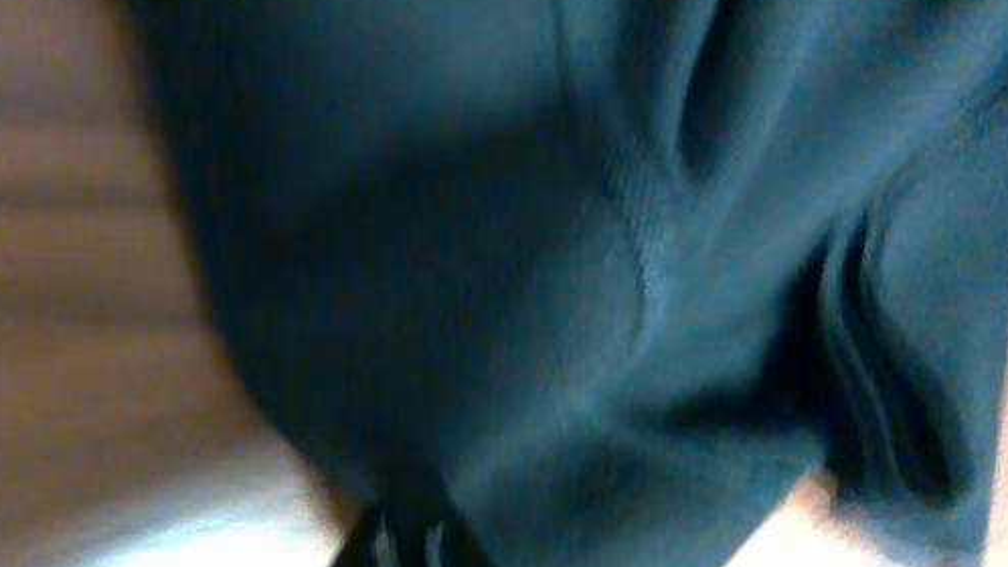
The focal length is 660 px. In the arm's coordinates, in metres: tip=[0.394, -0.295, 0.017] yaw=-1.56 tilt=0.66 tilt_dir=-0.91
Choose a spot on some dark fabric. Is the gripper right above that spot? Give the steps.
Dark fabric: pixel (606, 177)
Where the gripper would land: (333, 484)
Error right in the image ≈ 0.059 m
Error up in the image ≈ 0.056 m
Image right, in the arm's axes = (cos(yaw), sin(yaw)) = (cos(-1.56), sin(-1.56)) = (0.011, -1.000)
Image up, in the arm's axes = (-sin(yaw), cos(yaw)) = (1.000, 0.011)
Move = error right · image right + error up · image up = 0.059 · (0.011, -1.000) + 0.056 · (1.000, 0.011) = (0.057, -0.058) m
Goal = tip + move = (0.394, -0.295) + (0.057, -0.058) = (0.451, -0.353) m
Length of the move = √(0.057² + (-0.058)²) = 0.081 m
Lined up (within 0.02 m)? 0.081 ≥ 0.02, so no
